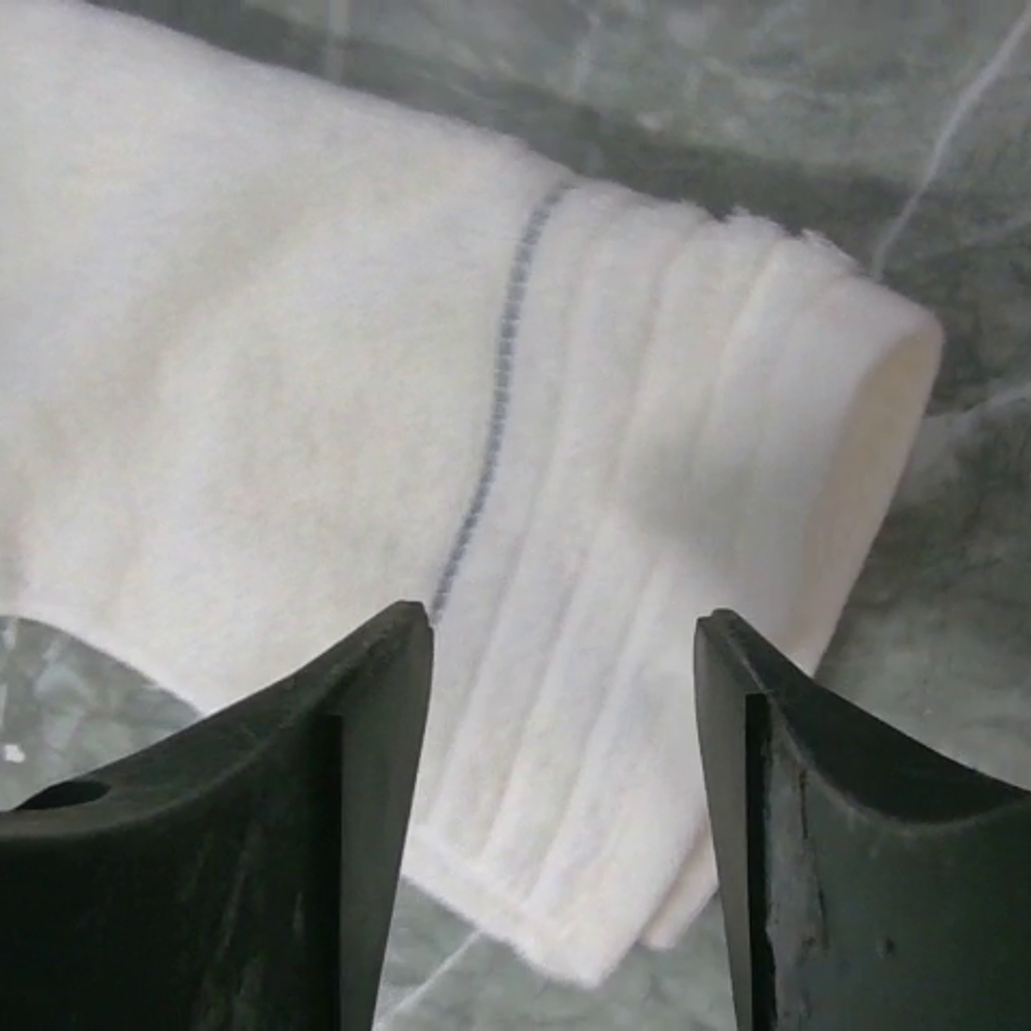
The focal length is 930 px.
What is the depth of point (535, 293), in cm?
18.7
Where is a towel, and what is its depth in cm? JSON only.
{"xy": [267, 366], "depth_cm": 21.1}
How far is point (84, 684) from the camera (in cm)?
27.3
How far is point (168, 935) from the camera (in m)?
0.06
